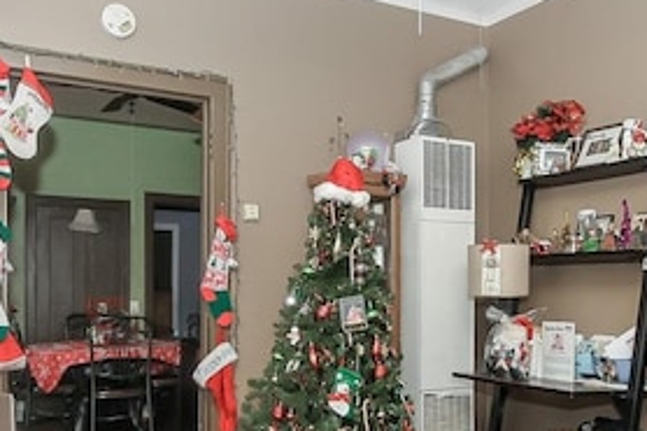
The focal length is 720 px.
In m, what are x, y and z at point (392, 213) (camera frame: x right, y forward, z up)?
(0.37, 3.82, 0.00)

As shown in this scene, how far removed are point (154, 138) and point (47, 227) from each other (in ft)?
4.41

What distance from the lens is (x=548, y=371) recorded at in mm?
3466

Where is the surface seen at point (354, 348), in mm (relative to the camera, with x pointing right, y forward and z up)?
(138, 3044, -576)

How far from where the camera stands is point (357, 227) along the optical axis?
3.21 metres

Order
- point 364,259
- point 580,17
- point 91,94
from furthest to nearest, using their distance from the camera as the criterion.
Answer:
point 91,94 > point 580,17 > point 364,259

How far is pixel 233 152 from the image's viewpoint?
12.2ft

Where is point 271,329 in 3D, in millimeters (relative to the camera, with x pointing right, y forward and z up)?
(-267, 3693, -599)

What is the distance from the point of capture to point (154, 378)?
18.3 ft

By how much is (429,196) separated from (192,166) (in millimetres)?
4113

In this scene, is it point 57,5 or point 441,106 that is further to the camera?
point 441,106

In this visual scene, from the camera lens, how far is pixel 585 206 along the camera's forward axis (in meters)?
3.69

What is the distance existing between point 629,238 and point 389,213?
1.20 meters

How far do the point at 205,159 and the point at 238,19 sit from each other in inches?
28.9

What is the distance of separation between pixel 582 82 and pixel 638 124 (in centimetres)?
52

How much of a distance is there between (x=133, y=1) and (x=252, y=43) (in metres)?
0.61

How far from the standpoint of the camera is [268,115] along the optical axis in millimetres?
3824

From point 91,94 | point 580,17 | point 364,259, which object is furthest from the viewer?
point 91,94

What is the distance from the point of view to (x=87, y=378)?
17.8 ft

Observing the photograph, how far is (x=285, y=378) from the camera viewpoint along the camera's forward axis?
10.1 ft

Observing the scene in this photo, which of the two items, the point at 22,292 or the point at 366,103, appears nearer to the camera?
the point at 366,103

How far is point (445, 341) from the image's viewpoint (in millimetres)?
3841

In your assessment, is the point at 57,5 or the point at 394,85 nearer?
the point at 57,5
